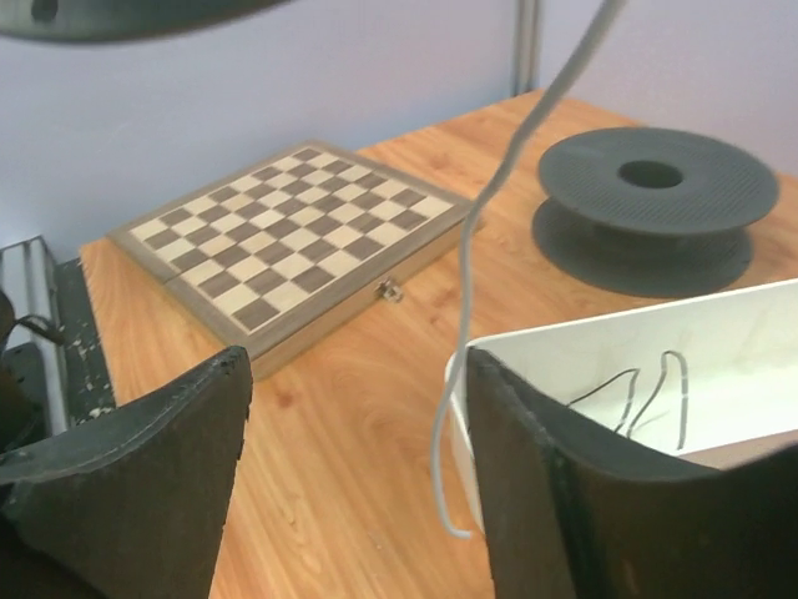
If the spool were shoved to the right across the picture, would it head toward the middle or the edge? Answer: the edge
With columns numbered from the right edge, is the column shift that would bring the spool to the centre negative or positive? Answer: positive
